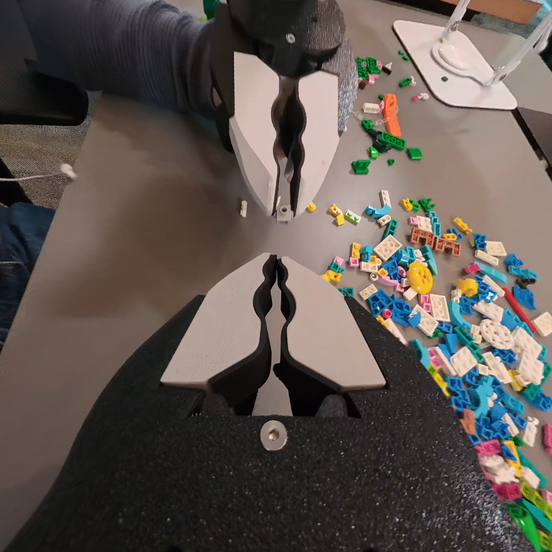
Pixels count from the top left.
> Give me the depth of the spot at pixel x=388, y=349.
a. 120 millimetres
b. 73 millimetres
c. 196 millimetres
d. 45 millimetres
b. 73 millimetres
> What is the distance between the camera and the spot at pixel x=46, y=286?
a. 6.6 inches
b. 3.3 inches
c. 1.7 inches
a. 6.6 inches
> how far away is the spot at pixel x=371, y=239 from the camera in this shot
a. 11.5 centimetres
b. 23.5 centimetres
b. 23.5 centimetres
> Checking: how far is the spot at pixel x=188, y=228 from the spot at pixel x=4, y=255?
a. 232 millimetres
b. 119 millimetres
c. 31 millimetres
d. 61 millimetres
a. 232 millimetres
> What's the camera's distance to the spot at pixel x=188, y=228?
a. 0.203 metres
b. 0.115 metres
a. 0.203 metres
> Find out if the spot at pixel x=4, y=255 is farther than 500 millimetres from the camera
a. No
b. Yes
a. No
